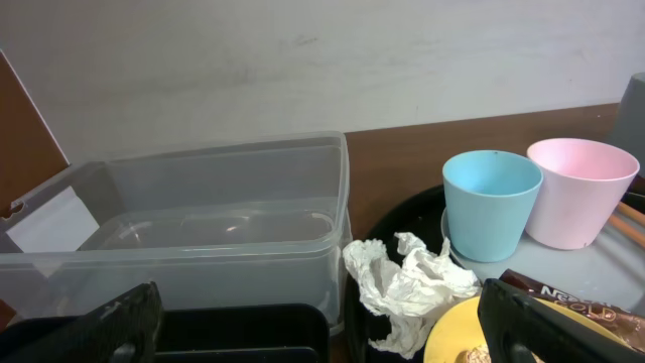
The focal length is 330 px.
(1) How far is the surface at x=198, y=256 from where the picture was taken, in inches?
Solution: approx. 8.7 inches
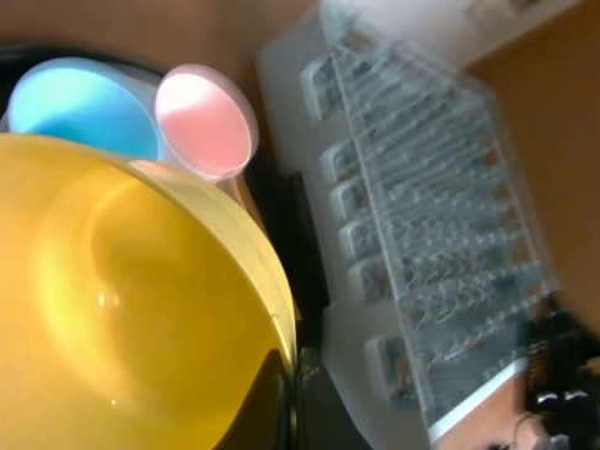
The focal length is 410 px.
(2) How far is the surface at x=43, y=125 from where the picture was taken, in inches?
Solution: approx. 8.4 inches
